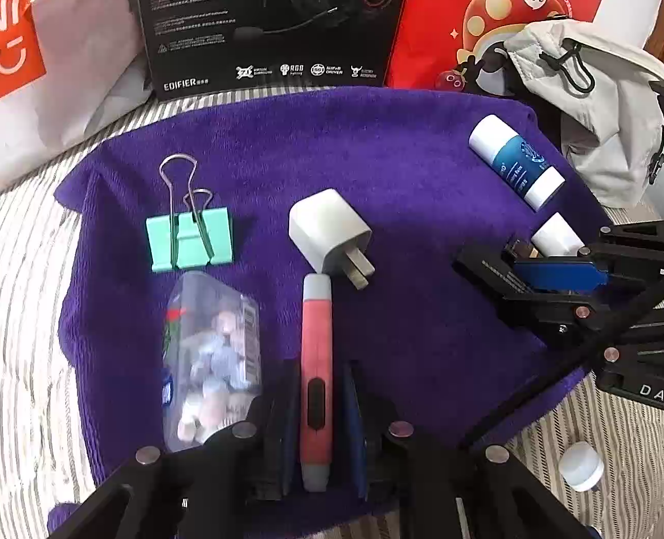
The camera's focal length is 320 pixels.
distance from camera to the point at (x=229, y=464): 6 cm
measured depth of the point at (x=496, y=166): 20 cm
closer to camera (the point at (x=175, y=503) vs the point at (x=181, y=161)): The point at (x=175, y=503)
the point at (x=207, y=363) ↔ the point at (x=426, y=267) distance: 12 cm
the point at (x=207, y=363) z-depth: 9 cm
nearer item, the point at (x=561, y=193) vs the point at (x=426, y=267): The point at (x=426, y=267)
